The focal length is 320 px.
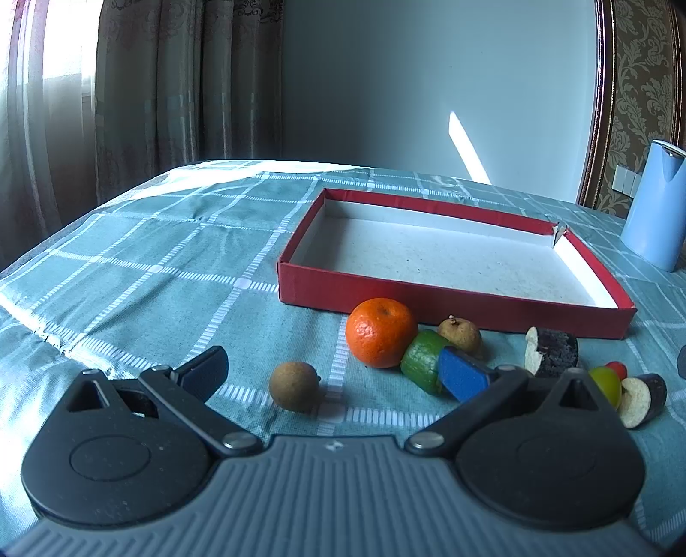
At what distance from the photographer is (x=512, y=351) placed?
0.654ft

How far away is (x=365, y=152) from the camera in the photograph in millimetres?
1209

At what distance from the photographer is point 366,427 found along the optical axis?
149mm

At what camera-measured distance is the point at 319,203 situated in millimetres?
351

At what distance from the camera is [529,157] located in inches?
37.43

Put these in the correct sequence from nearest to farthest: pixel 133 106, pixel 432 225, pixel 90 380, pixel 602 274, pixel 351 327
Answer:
1. pixel 90 380
2. pixel 351 327
3. pixel 602 274
4. pixel 432 225
5. pixel 133 106

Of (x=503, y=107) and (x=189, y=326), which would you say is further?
(x=503, y=107)

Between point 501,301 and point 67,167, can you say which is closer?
point 501,301

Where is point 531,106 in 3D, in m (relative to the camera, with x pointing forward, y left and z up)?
(0.866, -0.699, 0.588)

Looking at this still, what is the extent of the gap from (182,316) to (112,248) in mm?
171

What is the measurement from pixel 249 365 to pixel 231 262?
5.02 inches

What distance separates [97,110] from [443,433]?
882mm

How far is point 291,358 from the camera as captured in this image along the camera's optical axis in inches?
7.38

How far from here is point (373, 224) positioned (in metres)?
0.368

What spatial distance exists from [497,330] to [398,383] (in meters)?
0.095

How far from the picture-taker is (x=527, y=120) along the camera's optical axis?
2.936 feet

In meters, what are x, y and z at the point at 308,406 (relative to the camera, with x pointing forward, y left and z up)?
(0.150, 0.013, -0.067)

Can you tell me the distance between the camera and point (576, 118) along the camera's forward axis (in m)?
0.793

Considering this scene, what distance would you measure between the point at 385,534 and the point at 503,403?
53 millimetres

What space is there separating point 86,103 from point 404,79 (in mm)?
1046

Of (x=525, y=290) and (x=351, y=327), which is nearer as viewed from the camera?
(x=351, y=327)

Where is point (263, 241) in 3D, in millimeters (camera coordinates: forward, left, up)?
(321, 72, 31)

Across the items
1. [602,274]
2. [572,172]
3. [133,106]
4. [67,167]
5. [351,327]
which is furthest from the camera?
[572,172]
